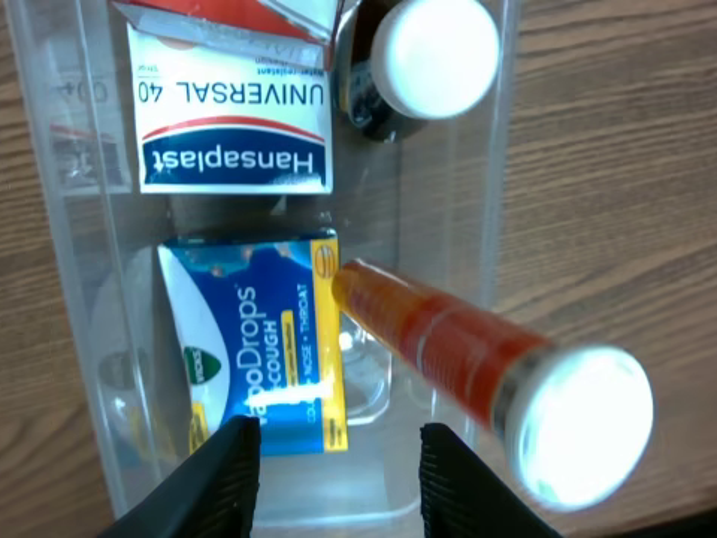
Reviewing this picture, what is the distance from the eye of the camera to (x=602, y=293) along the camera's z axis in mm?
281

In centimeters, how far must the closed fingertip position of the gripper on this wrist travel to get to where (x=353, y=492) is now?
21.1

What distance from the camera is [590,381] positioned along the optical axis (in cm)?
9.2

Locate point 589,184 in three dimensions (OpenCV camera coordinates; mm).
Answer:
(121, -44, 258)

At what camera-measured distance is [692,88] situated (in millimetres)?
247

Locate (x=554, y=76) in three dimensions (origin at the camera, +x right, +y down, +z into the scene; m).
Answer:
(0.095, -0.093, 0.238)

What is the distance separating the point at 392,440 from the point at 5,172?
25.1 cm

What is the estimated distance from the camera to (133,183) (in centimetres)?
22.9

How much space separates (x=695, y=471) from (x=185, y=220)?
366 millimetres

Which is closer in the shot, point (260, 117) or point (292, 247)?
point (260, 117)

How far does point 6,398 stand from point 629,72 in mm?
369

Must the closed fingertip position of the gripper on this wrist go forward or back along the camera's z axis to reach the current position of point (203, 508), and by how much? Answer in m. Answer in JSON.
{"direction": "back", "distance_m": 0.033}

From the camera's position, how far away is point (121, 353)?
0.845ft

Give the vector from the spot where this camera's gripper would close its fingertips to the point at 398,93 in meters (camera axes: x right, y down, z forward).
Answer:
(0.015, -0.078, 0.028)

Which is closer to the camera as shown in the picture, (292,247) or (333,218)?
(292,247)

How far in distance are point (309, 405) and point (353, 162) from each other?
12.2cm

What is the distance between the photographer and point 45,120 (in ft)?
0.706

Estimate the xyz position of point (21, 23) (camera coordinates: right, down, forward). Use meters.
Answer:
(-0.145, -0.106, 0.201)

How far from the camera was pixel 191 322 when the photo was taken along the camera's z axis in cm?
21.5

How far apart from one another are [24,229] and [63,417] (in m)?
0.111

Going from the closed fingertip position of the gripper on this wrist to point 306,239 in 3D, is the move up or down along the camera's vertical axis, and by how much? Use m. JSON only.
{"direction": "up", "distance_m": 0.047}

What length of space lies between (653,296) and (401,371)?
152 mm

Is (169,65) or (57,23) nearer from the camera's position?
(169,65)

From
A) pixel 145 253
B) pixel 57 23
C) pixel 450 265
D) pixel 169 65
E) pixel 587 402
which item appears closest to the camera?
pixel 587 402

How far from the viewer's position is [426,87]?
0.397 ft

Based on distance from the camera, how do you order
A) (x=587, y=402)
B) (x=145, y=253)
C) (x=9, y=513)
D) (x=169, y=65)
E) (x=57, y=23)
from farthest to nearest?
(x=9, y=513), (x=145, y=253), (x=57, y=23), (x=169, y=65), (x=587, y=402)

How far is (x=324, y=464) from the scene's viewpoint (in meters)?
0.280
